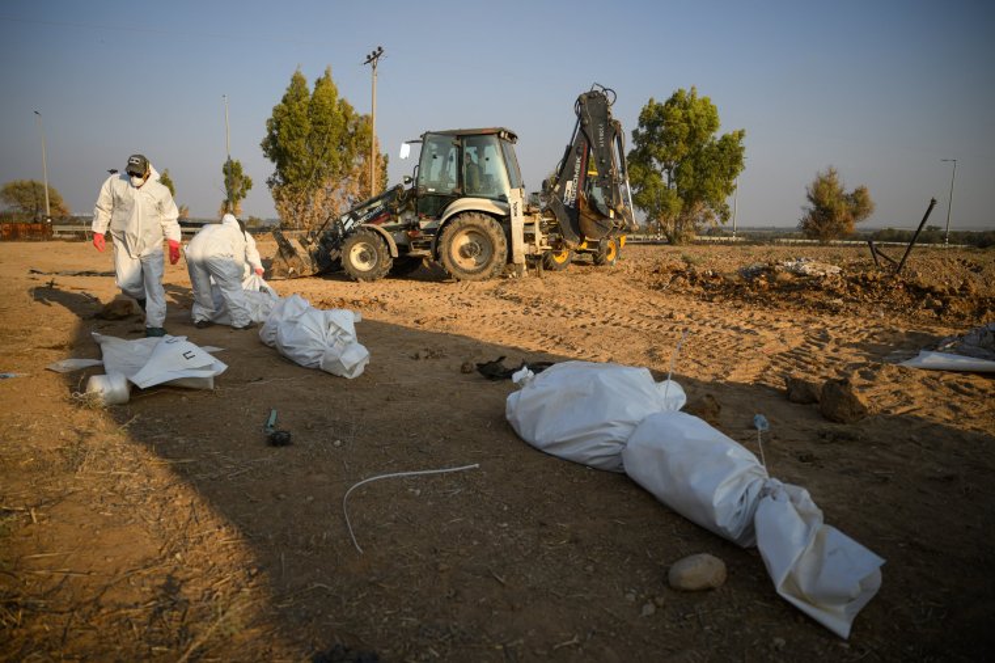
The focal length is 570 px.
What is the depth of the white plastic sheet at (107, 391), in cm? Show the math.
Edge pixels: (84, 389), (130, 389)
True size ≈ 29.7 cm
Size in the image = 130 - 84 = 46 px
Depth = focal length × true size / size in the image = 570 × 29.7 / 46 = 368.0 cm
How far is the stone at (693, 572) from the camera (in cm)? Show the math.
Edge pixels: (667, 576), (727, 570)
True size ≈ 22.4 cm
Size in the image = √((727 - 667)² + (576 - 570)²) = 60 px
Depth = focal length × true size / size in the image = 570 × 22.4 / 60 = 212.8 cm
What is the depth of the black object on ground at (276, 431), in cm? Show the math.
Edge pixels: (270, 410), (290, 444)
True size ≈ 22.6 cm
Size in the image = √((290 - 270)² + (444 - 410)²) = 39 px
Depth = focal length × true size / size in the image = 570 × 22.6 / 39 = 330.3 cm
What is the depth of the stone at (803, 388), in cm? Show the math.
Edge pixels: (785, 390), (821, 390)
True size ≈ 26.4 cm
Size in the image = 821 - 785 = 36 px
Depth = focal length × true size / size in the image = 570 × 26.4 / 36 = 418.0 cm
